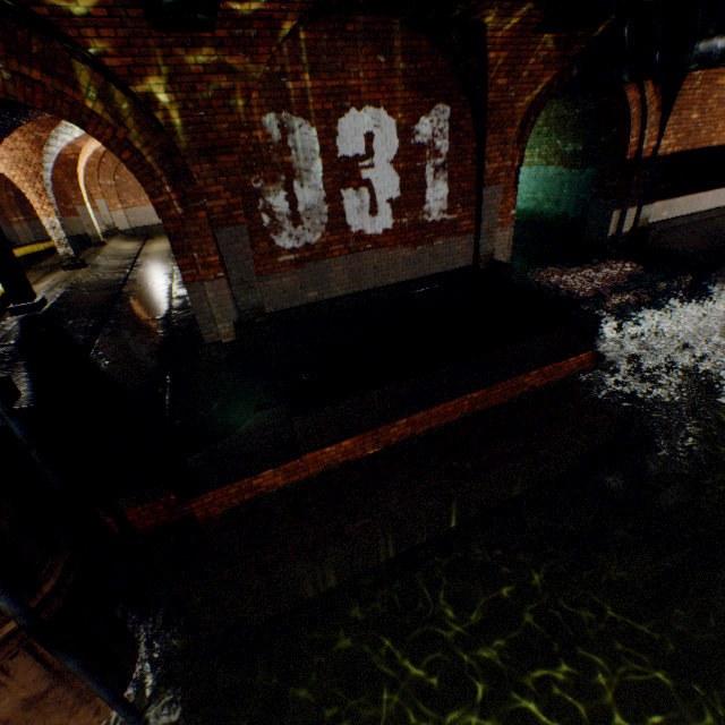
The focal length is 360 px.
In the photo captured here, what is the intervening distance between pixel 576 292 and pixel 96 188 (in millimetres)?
23925

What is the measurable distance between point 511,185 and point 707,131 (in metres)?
6.35

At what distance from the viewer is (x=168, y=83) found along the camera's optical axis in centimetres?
418

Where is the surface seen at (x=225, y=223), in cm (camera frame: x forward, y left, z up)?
(548, 206, 210)

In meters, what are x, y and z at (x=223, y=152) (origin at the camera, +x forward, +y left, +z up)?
(4.98, 1.91, 2.89)

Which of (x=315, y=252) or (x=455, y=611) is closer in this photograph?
(x=315, y=252)

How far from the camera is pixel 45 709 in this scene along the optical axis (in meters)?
2.87

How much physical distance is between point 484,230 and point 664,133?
5066mm

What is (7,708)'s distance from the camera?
105 inches

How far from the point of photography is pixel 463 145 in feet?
22.0

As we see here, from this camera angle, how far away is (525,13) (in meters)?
4.87

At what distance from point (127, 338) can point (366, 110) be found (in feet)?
23.2

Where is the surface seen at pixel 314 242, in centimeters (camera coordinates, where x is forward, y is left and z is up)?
(636, 84, 210)

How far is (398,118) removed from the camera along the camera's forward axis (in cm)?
604

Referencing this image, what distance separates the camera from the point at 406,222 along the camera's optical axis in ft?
22.6

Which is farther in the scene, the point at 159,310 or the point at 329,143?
the point at 159,310

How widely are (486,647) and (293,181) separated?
8880 mm

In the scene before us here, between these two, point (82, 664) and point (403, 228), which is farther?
point (403, 228)

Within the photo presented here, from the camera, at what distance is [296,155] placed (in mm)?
5660

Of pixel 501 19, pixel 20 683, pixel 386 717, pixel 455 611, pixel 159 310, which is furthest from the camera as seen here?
pixel 159 310

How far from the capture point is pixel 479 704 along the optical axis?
6145 mm

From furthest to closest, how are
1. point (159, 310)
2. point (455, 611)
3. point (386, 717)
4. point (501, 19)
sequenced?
point (159, 310), point (455, 611), point (386, 717), point (501, 19)

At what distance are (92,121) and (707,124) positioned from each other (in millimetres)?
13132
